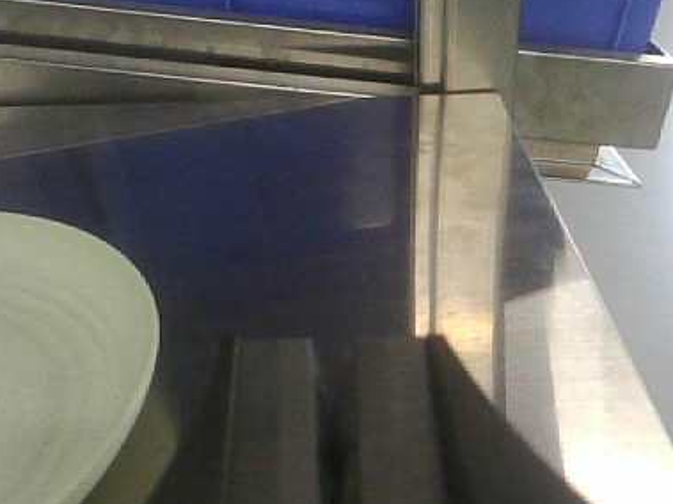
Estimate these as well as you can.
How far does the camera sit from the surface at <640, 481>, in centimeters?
29 cm
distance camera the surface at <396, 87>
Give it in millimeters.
614 mm
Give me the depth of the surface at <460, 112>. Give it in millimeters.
562 mm
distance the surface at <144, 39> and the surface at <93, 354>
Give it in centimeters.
35 cm
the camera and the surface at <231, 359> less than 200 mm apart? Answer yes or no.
yes
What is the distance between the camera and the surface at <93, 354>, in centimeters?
33 cm
